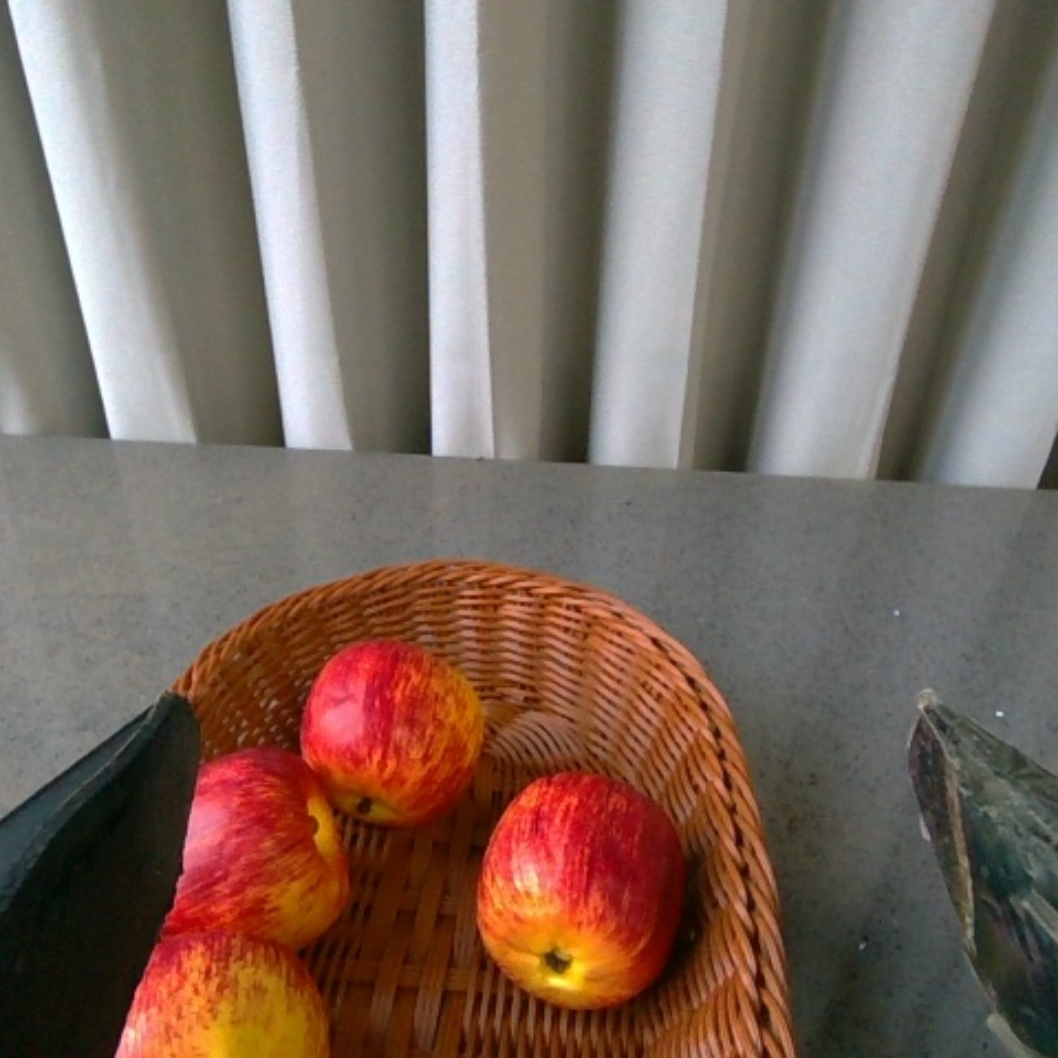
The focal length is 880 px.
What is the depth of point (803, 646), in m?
0.50
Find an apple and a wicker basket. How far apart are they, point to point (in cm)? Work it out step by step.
Apple: at (583, 880), depth ≈ 27.2 cm
Wicker basket: at (583, 682), depth ≈ 41.9 cm
Gap across the image ≈ 4.3 cm
Depth gap = 41.9 - 27.2 = 14.7 cm
Total distance = √(gap across the image² + depth gap²) = √(4.3² + 14.7²) = 15.3 cm
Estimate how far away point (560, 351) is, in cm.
66.2
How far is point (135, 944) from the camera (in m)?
0.09
